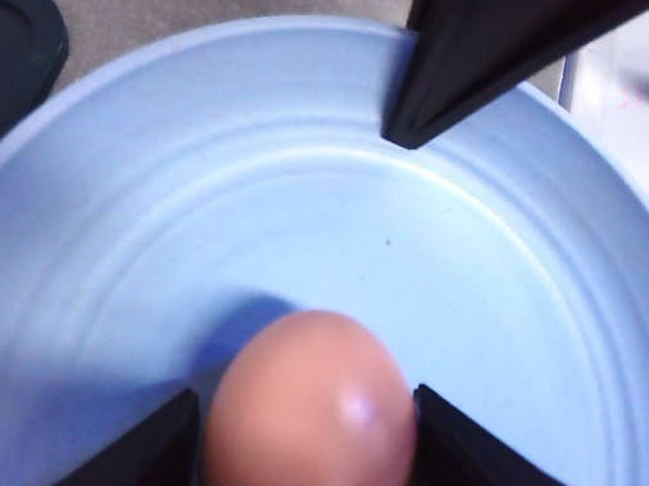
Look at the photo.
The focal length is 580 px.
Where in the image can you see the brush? Not found.
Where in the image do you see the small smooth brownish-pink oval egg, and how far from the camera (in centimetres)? x=309, y=437, 9 centimetres
